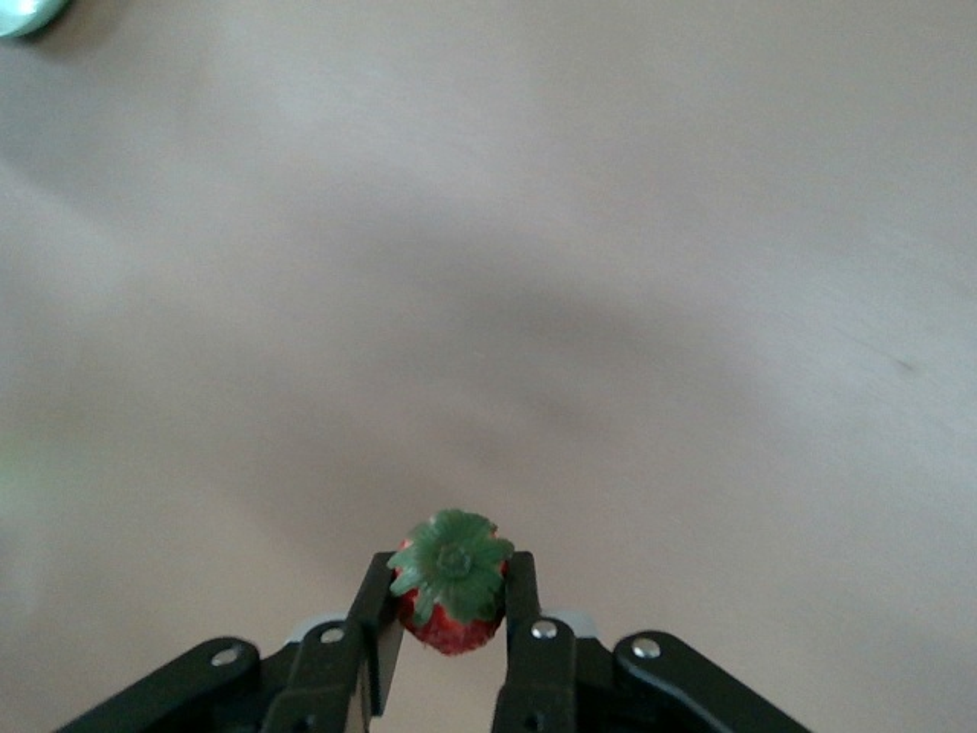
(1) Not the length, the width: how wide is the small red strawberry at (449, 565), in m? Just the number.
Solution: 0.026
